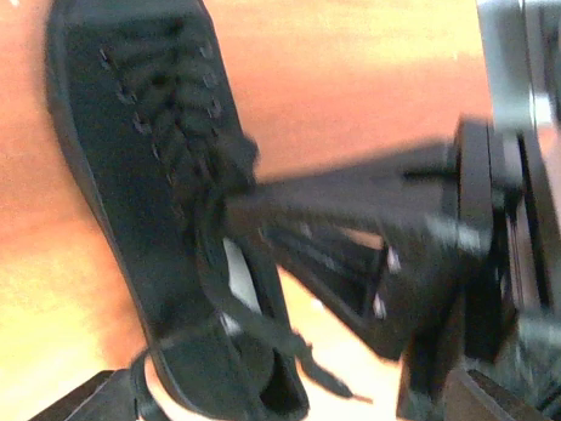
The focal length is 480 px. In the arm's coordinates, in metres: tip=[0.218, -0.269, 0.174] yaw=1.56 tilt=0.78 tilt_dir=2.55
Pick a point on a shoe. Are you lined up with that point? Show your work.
Shoe: pixel (154, 146)
Going straight down, the gripper lands at: (147, 357)
Error right in the picture ≈ -0.004 m
Error up in the picture ≈ 0.094 m
Picture right, in the arm's axes = (cos(yaw), sin(yaw)) = (cos(1.56), sin(1.56)) = (0.011, 1.000)
Picture up, in the arm's axes = (-sin(yaw), cos(yaw)) = (-1.000, 0.011)
Move = error right × picture right + error up × picture up = -0.004 × (0.011, 1.000) + 0.094 × (-1.000, 0.011) = (-0.094, -0.003) m
Target = tip + move = (0.218, -0.269) + (-0.094, -0.003) = (0.124, -0.272) m
Length of the move = √((-0.094)² + (-0.003)²) = 0.094 m
Lined up (within 0.02 m)? 0.094 ≥ 0.02, so no
